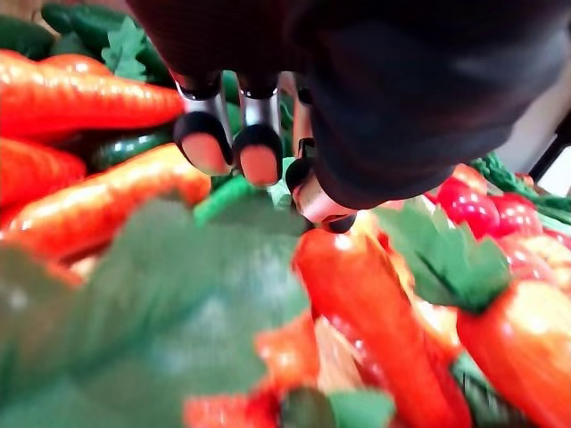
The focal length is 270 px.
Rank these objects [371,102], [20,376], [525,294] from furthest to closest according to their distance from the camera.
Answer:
[525,294] > [20,376] > [371,102]

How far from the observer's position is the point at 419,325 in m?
0.140

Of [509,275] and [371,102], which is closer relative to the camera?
[371,102]

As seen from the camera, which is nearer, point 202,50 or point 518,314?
point 202,50

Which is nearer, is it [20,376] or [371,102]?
[371,102]

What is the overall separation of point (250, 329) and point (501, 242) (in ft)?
0.750

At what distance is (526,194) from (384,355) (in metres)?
0.492

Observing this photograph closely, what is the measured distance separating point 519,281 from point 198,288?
15.8 centimetres

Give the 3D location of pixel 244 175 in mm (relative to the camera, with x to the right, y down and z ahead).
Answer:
(-20, -20, 114)

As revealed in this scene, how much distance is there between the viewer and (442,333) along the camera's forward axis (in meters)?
0.160

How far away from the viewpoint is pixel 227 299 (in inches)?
4.78

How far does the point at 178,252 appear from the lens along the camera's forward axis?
135mm

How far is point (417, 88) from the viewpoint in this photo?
47mm

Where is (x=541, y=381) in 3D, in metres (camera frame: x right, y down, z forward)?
(0.106, 0.068, 0.113)

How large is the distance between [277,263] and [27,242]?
4.55 inches

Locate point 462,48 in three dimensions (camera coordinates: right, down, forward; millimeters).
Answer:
(26, -27, 42)

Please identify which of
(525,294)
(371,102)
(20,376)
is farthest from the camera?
(525,294)

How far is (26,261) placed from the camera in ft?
0.358

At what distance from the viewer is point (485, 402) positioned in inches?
5.50

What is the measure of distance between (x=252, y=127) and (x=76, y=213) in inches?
4.13

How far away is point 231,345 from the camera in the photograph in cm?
10.8

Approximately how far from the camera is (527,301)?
124 millimetres

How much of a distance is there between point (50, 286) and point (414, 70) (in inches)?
5.66
